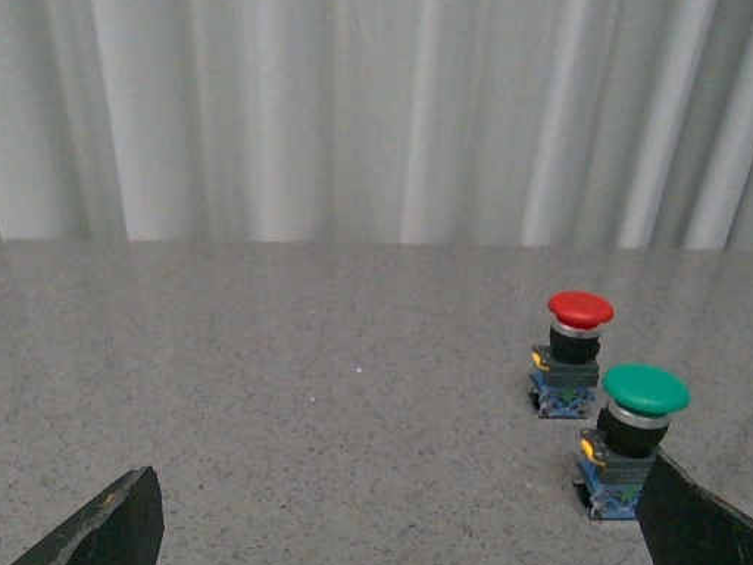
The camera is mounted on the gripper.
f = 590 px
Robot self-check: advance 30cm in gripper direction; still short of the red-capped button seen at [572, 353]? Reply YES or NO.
NO
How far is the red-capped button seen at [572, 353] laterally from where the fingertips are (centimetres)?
13.6cm to the right
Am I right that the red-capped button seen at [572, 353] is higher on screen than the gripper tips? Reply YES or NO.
YES
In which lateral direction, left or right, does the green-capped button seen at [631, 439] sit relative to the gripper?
right
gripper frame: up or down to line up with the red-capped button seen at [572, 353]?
down
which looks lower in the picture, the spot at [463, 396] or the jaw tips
the jaw tips
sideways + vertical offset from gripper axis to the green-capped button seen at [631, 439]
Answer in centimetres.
13.2cm to the right; 10.4cm down
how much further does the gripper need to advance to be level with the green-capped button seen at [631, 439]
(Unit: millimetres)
about 144mm
